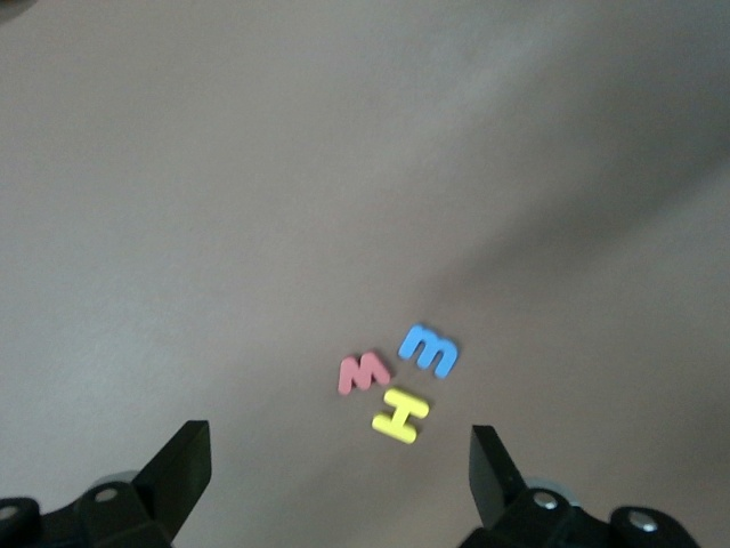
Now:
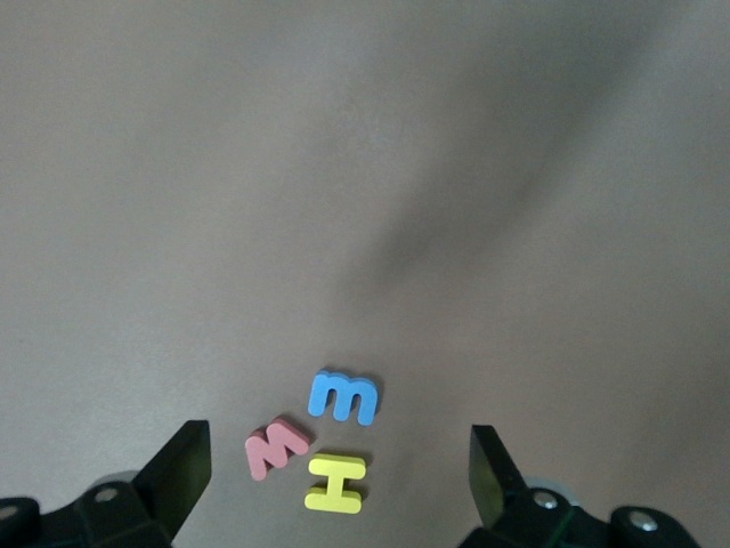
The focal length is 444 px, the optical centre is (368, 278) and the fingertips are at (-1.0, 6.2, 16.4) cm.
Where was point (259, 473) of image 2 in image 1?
[345, 388]
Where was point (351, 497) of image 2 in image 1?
[410, 429]
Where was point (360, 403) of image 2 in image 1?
[441, 359]
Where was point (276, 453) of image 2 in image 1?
[363, 377]
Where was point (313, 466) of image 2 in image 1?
[387, 396]
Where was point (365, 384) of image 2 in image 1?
[449, 344]
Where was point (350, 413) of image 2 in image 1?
[431, 364]
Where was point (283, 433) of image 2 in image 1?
[373, 363]
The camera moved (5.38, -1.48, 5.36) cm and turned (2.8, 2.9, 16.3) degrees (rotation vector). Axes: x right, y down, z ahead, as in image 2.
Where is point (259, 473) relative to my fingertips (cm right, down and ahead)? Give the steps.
In image 1: (345, 388)
Lens distortion: small
Without the rotation = (345, 388) rotated by (-2.8, -2.9, -16.3) degrees = (358, 417)
Disparity in x = 358 - 259 = 99 px
Pixels from centre = 358 - 368 = -10 px
Depth = (focal length * move right - pixels from centre * move ahead) / disparity = (444 * 5.38 - (-10) * 5.36) / 99 = (2388.72 - (-53.6)) / 99 = 2442.32 / 99 = 24.7 cm
Right of the camera = (x - centre x) * depth / focal length = (259 - 368) * 24.7 / 444 = -6.1 cm
Down from the camera = (y - centre y) * depth / focal length = (473 - 278) * 24.7 / 444 = 10.8 cm
From the fingertips = (right, down, depth) - fingertips = (-6.1, 10.8, 24.7) - (-1.0, 6.2, 16.4) = (-5.1, 4.6, 8.3) cm
Is that point where the fingertips would close? no
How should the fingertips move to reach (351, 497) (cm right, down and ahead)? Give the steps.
In image 1: (410, 429)
Lens distortion: small
Without the rotation = (410, 429) rotated by (-2.8, -2.9, -16.3) degrees = (432, 437)
Disparity in x = 432 - 351 = 81 px
Pixels from centre = 432 - 368 = 64 px
Depth = (focal length * move right - pixels from centre * move ahead) / disparity = (444 * 5.38 - 64 * 5.36) / 81 = (2388.72 - 343.04) / 81 = 2045.68 / 81 = 25.3 cm
Right of the camera = (x - centre x) * depth / focal length = (351 - 368) * 25.3 / 444 = -1.0 cm
Down from the camera = (y - centre y) * depth / focal length = (497 - 278) * 25.3 / 444 = 12.5 cm
From the fingertips = (right, down, depth) - fingertips = (-1.0, 12.5, 25.3) - (-1.0, 6.2, 16.4) = (0.0, 6.3, 8.9) cm
Is that point where the fingertips would close? no
